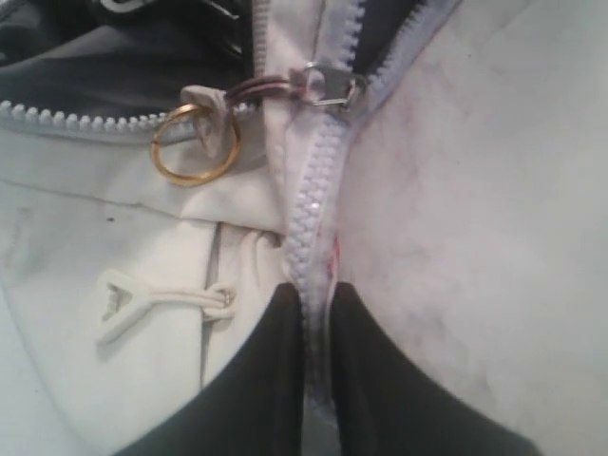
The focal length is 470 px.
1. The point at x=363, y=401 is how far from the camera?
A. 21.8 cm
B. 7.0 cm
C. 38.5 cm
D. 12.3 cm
B
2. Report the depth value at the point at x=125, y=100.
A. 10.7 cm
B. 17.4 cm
B
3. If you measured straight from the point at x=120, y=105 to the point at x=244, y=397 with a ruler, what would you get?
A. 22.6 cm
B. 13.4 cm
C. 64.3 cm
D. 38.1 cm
B
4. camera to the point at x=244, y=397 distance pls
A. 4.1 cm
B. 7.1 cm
B
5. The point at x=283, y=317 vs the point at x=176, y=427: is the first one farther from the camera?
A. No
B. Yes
B
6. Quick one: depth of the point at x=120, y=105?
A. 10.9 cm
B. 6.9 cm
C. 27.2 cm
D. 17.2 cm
D
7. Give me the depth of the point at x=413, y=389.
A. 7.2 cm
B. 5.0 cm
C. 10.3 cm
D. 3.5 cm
A
